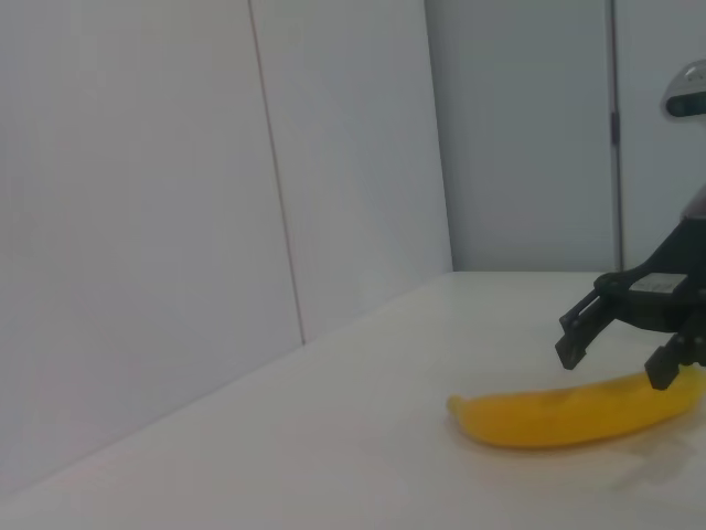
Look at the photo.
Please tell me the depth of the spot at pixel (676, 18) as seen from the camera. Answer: 784mm.
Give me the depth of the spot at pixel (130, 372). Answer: 594mm.
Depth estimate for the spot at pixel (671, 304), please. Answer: 403mm.
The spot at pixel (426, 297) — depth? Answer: 919mm.
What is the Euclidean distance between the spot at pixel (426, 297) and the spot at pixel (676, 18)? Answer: 448mm.
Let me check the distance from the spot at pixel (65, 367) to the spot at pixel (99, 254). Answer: 95mm.
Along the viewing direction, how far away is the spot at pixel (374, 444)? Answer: 505mm.
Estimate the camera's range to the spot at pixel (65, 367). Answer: 545mm.
